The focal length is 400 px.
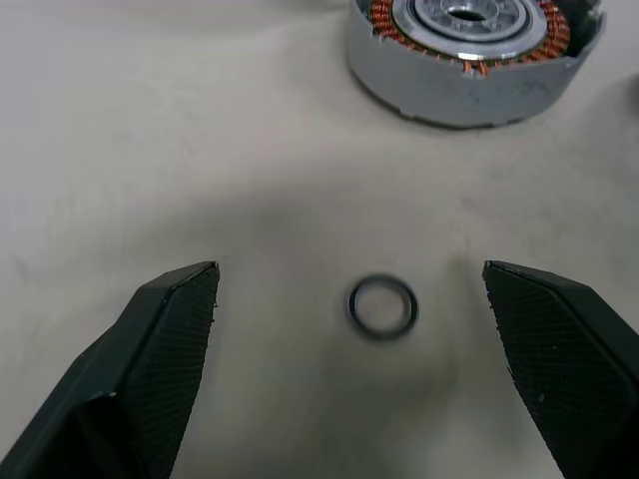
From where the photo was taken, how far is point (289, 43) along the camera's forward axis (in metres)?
0.182

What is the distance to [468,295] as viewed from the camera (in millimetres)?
116

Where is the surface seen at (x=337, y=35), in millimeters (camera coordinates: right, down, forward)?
(9, -97, 185)

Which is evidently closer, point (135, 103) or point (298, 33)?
point (135, 103)

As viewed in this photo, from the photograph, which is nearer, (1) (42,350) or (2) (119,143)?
(1) (42,350)

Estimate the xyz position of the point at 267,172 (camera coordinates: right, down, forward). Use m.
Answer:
(-0.019, -0.025, 0.142)

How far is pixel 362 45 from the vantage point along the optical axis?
14.9 cm

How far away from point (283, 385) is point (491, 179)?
0.100m

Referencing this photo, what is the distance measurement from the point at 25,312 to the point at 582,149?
197 millimetres

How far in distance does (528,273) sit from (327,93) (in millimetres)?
113

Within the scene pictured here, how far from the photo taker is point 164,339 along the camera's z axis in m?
0.067

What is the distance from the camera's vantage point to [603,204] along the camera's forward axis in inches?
5.26

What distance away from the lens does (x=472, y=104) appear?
13.9 centimetres

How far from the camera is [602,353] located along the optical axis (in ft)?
0.199

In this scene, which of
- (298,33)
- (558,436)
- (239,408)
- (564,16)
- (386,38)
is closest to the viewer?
(558,436)

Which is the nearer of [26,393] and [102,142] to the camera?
[26,393]

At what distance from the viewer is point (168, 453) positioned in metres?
0.069

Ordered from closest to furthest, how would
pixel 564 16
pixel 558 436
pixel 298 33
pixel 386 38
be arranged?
pixel 558 436 → pixel 386 38 → pixel 564 16 → pixel 298 33

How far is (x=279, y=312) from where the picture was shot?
0.114 m

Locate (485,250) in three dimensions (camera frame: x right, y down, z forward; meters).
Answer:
(0.052, 0.003, 0.124)

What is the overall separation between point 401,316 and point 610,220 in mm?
81

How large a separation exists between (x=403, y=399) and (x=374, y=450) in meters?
0.014

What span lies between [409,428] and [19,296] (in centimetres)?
11.8
